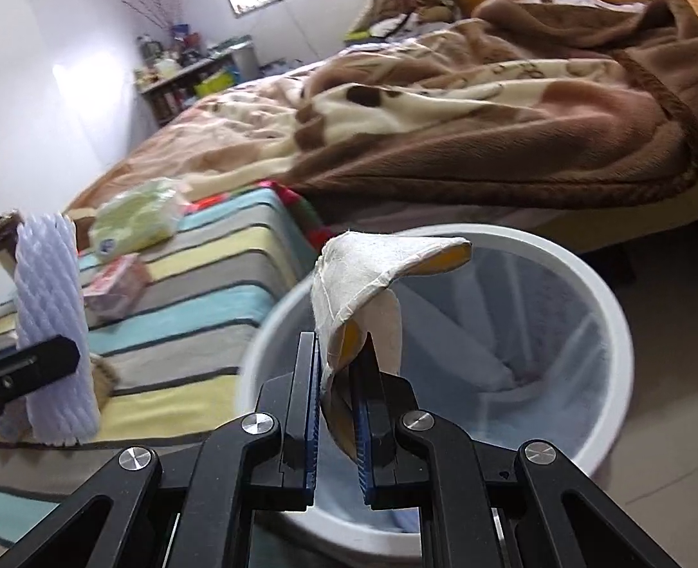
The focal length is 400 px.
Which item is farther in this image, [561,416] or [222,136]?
[222,136]

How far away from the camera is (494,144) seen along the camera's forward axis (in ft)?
1.591

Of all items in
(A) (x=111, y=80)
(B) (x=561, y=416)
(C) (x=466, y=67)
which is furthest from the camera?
(A) (x=111, y=80)

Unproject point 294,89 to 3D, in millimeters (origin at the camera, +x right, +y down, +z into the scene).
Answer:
(-166, -598, 1115)

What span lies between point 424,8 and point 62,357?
102.67 inches

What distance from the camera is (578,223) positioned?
504mm

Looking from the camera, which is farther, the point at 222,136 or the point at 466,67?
the point at 222,136

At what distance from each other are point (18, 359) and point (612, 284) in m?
1.031

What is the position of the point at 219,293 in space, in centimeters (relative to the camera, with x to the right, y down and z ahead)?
(-11.6, 1.0, 34.4)

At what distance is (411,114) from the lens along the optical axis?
0.669 m

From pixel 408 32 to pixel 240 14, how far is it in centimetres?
119.7

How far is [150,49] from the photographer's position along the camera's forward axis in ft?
7.047

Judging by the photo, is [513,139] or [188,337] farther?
[513,139]

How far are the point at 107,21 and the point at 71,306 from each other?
271.7cm

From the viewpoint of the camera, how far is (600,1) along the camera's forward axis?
3.211 ft

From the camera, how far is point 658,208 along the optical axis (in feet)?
1.529

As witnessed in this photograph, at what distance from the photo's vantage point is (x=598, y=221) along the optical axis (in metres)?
0.496

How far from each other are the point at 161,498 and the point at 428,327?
0.308 meters

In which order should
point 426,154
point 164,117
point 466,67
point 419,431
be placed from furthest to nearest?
point 164,117 > point 466,67 > point 426,154 > point 419,431

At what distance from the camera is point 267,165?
2.222 feet

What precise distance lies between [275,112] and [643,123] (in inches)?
37.19

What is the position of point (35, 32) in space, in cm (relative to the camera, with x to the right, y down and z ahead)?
(-158.3, -123.4, 121.6)

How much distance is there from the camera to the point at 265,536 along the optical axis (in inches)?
7.59
